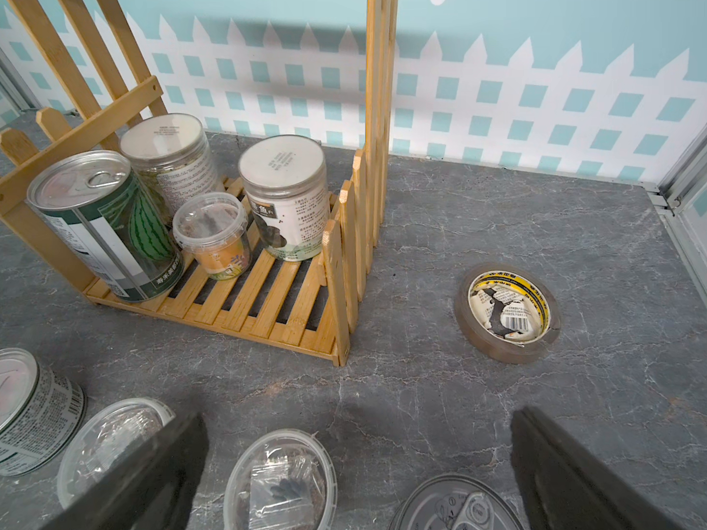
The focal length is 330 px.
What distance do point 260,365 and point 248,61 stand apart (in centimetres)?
45.1

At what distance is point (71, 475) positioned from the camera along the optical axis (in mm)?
217

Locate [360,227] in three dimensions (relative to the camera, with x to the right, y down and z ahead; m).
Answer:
(0.006, -0.031, 0.282)

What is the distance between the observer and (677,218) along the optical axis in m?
0.47

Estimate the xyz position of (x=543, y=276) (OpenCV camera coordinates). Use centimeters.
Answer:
(22.2, 1.2, 37.9)

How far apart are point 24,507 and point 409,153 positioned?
1.940ft

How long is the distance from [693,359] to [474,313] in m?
0.21

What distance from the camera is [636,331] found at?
33.7 centimetres

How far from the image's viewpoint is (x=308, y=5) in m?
0.44

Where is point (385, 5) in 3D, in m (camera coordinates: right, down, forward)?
(0.022, -0.170, 0.221)

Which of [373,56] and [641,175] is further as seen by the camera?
[641,175]

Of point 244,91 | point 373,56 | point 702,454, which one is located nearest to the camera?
point 373,56

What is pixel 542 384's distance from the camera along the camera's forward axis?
0.31 metres

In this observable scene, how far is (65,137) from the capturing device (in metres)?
0.30

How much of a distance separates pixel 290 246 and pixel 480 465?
0.26 metres

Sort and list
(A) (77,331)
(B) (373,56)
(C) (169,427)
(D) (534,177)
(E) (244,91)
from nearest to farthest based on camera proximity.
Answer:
1. (C) (169,427)
2. (B) (373,56)
3. (A) (77,331)
4. (D) (534,177)
5. (E) (244,91)

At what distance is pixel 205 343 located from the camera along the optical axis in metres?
0.34

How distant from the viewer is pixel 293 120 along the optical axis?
0.58 metres

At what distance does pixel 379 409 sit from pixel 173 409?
0.19 meters

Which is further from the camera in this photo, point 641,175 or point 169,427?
point 641,175

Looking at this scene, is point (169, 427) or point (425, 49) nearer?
point (169, 427)

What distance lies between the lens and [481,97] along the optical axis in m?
0.48

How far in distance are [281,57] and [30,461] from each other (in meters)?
0.53
